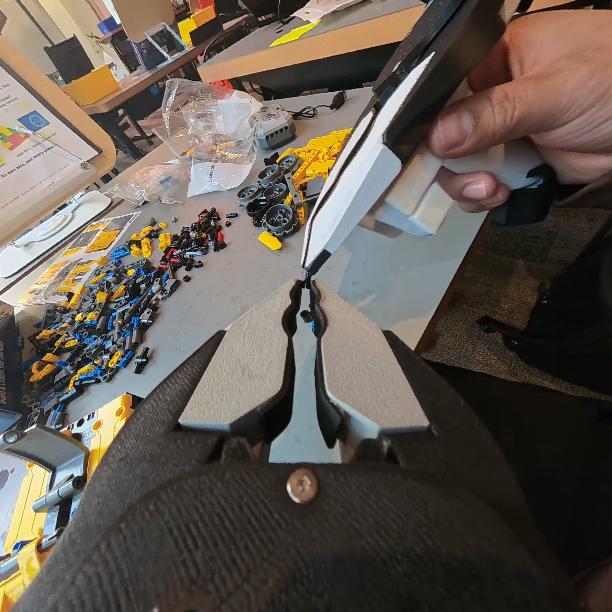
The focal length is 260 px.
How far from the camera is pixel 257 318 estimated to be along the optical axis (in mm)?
101

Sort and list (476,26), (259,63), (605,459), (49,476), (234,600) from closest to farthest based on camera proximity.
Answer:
(234,600), (476,26), (49,476), (605,459), (259,63)

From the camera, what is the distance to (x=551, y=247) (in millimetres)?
896

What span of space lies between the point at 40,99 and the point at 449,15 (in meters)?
0.610

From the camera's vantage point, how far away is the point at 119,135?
1613 millimetres

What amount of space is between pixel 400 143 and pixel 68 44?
12.905ft

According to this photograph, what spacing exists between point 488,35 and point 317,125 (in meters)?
0.387

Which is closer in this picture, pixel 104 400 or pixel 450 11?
pixel 450 11

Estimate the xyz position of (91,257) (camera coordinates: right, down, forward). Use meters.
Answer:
(-0.326, -0.074, 0.391)

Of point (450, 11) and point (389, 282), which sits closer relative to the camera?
point (450, 11)

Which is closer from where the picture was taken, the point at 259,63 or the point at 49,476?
the point at 49,476

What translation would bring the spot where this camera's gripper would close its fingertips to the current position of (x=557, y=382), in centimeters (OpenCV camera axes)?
(66.8, 21.9, 53.1)

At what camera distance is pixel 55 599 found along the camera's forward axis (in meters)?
0.040

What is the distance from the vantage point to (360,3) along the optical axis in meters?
0.463

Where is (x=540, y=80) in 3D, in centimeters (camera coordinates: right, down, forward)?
(9.7, -9.3, 10.6)

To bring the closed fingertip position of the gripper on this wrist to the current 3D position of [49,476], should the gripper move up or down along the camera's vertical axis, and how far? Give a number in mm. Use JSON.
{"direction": "down", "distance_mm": 115}

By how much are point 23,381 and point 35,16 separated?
738.1 centimetres

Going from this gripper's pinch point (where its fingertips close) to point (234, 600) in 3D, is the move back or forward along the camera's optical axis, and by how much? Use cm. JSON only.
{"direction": "back", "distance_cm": 11.5}

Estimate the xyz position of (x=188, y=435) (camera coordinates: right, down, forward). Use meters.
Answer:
(-0.028, 0.031, 0.062)

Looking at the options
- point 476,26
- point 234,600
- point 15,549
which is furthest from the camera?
point 15,549

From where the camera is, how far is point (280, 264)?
253mm

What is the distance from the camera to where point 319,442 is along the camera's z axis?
0.496 feet

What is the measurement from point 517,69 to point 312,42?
478 millimetres

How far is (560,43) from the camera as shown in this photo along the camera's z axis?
11.0 centimetres

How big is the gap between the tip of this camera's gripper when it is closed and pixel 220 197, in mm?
296

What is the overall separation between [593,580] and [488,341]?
30.09 inches

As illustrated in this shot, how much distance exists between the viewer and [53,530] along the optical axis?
0.444ft
